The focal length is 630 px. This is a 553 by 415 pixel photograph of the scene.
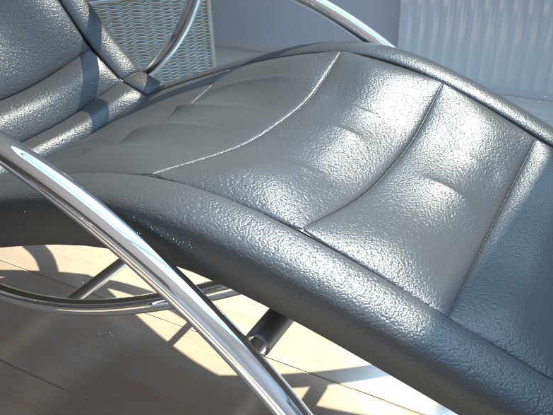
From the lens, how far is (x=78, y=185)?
2.19 feet

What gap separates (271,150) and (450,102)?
0.37 m

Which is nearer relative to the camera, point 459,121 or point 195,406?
point 459,121

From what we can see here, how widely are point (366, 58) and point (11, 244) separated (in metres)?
0.67

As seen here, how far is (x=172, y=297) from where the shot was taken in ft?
2.10

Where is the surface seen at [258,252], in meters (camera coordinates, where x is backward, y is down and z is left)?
(-0.64, 0.05, 0.02)

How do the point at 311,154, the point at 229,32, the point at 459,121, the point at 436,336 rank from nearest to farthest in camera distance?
the point at 436,336 < the point at 311,154 < the point at 459,121 < the point at 229,32

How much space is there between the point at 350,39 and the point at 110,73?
1.61 meters

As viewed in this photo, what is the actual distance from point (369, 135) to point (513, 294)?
33 centimetres

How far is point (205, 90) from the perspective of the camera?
49.3 inches

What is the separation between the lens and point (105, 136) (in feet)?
3.82

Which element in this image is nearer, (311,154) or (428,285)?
(428,285)

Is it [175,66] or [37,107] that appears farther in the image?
[175,66]

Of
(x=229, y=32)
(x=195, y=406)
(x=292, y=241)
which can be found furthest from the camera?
(x=229, y=32)

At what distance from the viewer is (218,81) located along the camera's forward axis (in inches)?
48.8

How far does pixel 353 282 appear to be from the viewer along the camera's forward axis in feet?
2.10

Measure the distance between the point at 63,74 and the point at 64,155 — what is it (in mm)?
317

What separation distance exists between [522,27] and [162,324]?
1.77 m

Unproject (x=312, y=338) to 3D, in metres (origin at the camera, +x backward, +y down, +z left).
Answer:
(-1.29, 0.27, -0.07)

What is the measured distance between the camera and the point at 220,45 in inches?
125

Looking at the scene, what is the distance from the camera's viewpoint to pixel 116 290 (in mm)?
1459

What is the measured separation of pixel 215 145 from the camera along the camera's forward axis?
0.88 m

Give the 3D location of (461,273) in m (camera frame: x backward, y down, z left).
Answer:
(-0.75, 0.08, -0.22)
